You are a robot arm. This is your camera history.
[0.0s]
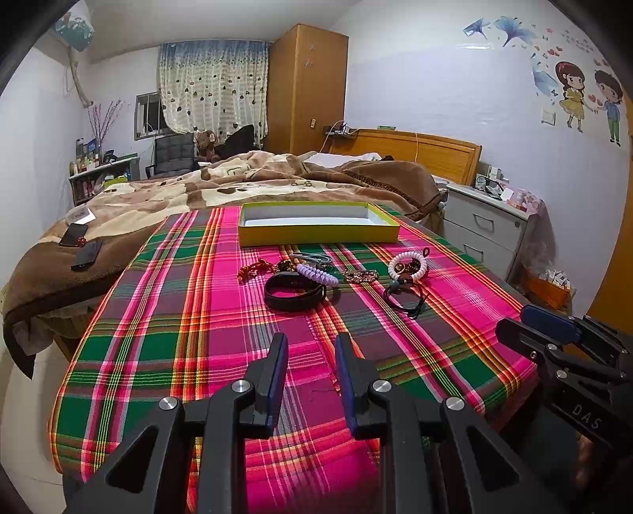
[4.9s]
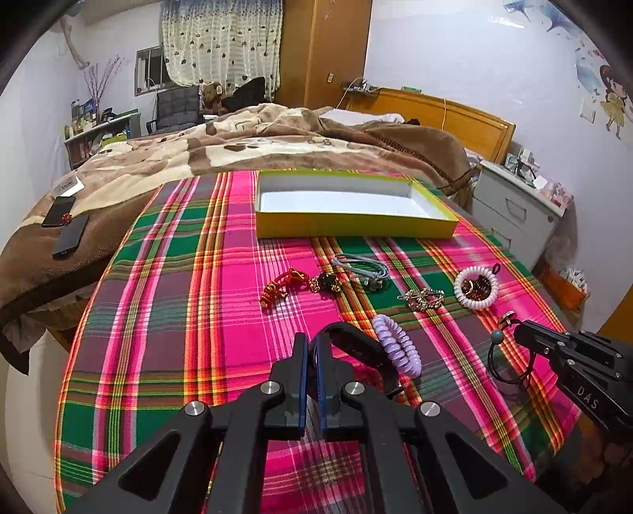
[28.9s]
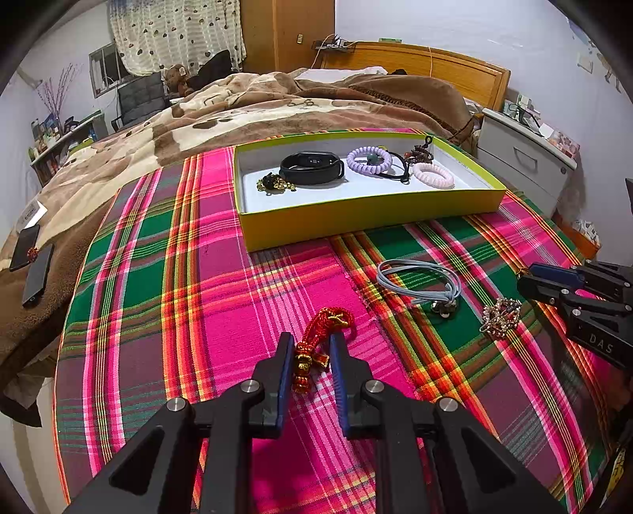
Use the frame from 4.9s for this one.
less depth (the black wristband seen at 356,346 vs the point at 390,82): The black wristband seen at 356,346.
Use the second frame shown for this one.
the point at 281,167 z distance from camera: 65 cm.
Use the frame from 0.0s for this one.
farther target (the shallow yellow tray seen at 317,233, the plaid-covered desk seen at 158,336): The shallow yellow tray.
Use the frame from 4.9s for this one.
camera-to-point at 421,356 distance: 17 cm.
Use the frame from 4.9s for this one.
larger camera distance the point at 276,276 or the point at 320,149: The point at 320,149.
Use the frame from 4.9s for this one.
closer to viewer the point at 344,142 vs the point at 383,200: The point at 383,200.
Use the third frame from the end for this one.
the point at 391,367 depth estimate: 19 cm.
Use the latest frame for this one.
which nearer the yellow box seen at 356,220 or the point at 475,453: The point at 475,453.
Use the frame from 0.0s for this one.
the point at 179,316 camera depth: 22 cm.
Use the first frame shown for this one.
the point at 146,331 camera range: 19 cm.
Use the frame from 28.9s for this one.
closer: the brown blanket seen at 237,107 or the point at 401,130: The point at 401,130.
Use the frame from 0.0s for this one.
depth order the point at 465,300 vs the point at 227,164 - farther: The point at 227,164.
